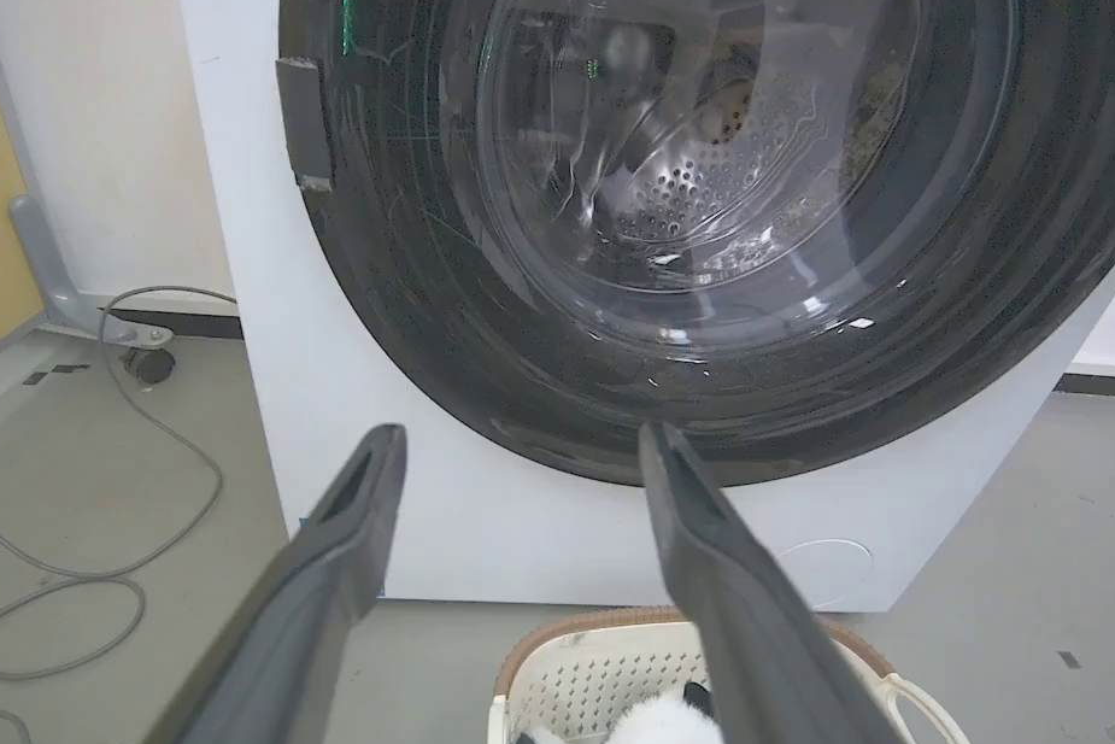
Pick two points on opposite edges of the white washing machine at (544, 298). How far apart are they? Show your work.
Real span ≈ 59.6 cm
Edge pixels: (239, 298), (1109, 298)
Span in the image = 1109 - 239 = 870 px
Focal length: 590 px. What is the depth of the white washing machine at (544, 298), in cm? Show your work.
Distance = focal length * real span / span in the image = 590 * 59.6 / 870 = 40.4 cm
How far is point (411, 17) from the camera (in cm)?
27.9
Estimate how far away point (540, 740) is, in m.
0.468
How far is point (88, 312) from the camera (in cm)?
90.6
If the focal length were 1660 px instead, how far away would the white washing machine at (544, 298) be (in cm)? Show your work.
Distance = focal length * real span / span in the image = 1660 * 59.6 / 870 = 113.7 cm
